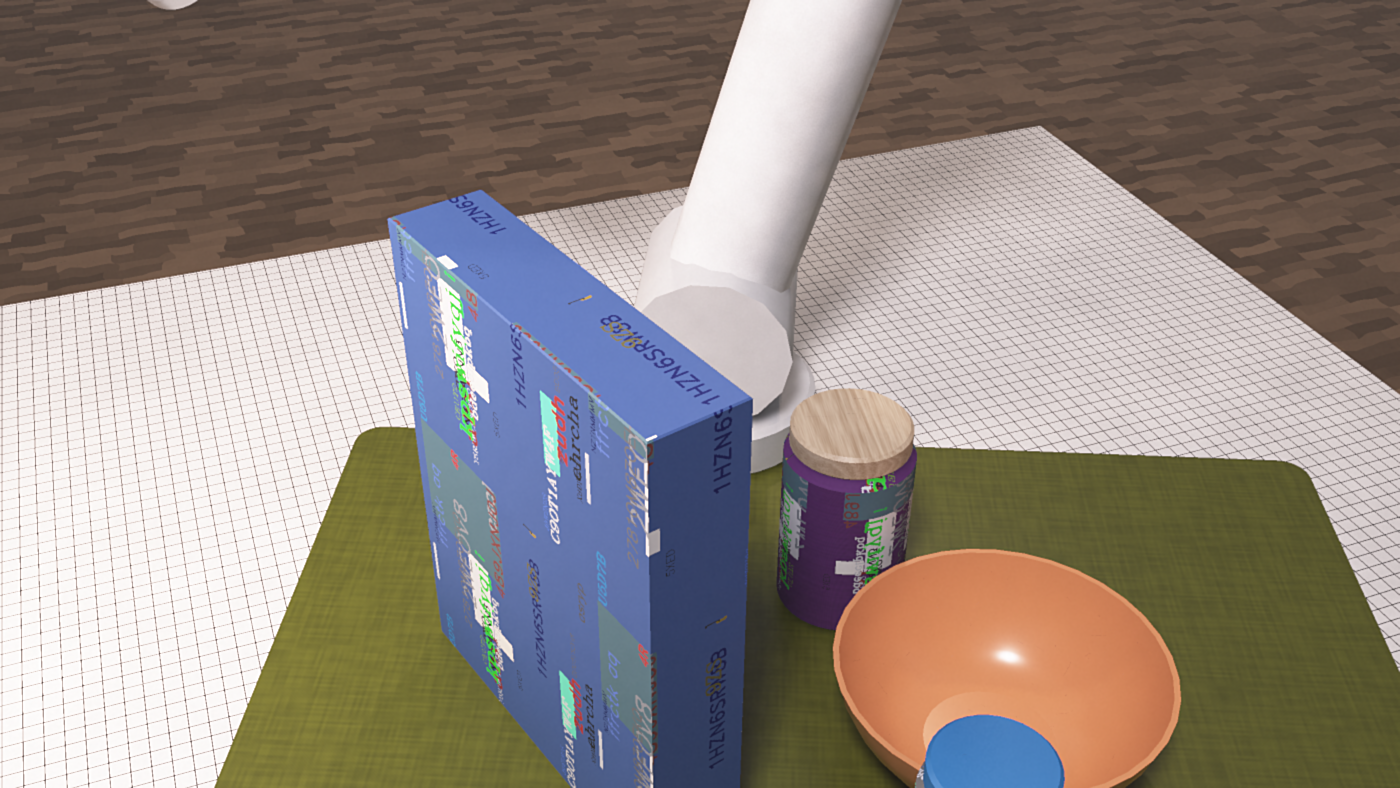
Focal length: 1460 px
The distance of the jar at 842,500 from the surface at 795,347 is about 31.9 centimetres.
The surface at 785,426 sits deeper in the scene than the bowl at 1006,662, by 14.3 centimetres.
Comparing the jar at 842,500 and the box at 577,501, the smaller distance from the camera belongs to the box.
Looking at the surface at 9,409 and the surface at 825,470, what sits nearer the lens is the surface at 825,470.
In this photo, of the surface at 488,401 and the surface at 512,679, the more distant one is the surface at 512,679.
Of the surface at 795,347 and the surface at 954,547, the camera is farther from the surface at 795,347.
